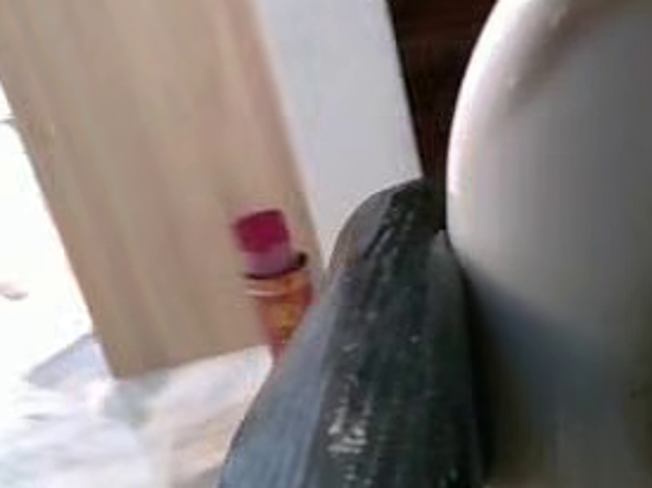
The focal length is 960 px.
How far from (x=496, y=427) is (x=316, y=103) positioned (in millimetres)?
977

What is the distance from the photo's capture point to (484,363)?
0.257ft

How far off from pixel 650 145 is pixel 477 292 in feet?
0.06

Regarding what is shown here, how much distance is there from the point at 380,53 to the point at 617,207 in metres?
0.98

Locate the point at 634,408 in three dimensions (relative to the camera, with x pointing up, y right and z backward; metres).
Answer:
(-0.013, 0.025, -0.075)

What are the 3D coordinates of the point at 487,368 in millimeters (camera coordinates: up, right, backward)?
(-10, 13, -78)

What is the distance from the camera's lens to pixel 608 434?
7.7 cm

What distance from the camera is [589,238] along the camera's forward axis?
0.07 meters

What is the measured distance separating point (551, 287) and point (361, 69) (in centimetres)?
97.8

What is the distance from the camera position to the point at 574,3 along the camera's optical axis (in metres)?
0.06

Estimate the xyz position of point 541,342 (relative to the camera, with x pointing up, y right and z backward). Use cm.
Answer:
(-0.8, 1.7, -7.3)

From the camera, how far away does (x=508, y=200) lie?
68mm

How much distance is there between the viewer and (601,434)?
0.08 meters

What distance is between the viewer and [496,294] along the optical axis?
0.07 metres

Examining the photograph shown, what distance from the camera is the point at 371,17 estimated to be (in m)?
1.00

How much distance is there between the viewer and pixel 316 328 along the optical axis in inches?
2.69

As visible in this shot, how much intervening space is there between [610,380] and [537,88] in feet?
0.08
